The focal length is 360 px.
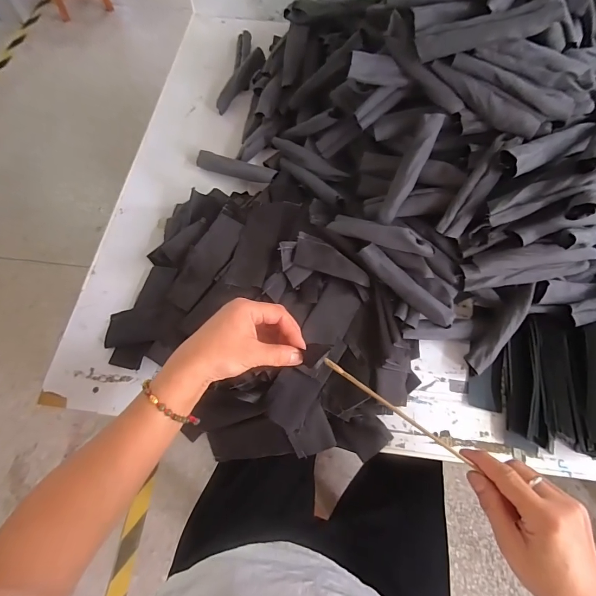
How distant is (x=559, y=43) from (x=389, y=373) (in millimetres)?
434

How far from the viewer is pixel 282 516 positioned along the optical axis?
19.03 inches

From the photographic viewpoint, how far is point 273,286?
479 mm

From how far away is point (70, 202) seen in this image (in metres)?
1.576

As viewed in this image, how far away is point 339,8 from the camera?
1.960 feet

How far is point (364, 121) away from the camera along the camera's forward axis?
49.6 cm

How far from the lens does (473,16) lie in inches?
16.30

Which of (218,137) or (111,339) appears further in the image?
(218,137)

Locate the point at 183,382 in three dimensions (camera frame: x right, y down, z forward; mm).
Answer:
(-104, 77, 323)

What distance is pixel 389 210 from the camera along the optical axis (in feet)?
1.619

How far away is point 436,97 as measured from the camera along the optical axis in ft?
1.495

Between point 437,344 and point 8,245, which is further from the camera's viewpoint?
point 8,245

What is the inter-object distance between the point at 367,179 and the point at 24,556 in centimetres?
55.4

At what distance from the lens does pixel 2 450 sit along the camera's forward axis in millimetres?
1200

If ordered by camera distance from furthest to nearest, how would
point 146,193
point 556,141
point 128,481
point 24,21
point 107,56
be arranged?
point 24,21
point 107,56
point 146,193
point 556,141
point 128,481

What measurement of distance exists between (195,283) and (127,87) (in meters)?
1.595

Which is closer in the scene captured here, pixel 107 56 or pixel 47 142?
pixel 47 142

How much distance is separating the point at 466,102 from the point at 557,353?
1.119 feet

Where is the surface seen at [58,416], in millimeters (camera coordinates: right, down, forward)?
(-851, 422, 1260)

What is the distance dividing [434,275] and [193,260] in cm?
33.6

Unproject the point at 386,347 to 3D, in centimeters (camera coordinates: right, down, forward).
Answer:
(11.4, 6.4, 45.6)

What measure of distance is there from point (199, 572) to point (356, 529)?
26.1 cm

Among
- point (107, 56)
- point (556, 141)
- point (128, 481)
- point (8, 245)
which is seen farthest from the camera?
point (107, 56)
